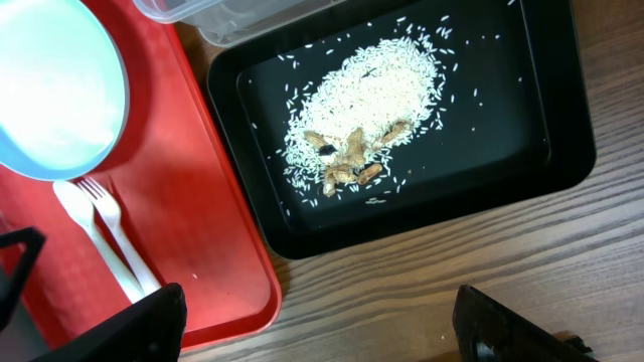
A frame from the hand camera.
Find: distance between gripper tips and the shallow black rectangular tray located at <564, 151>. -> 0.273 metres
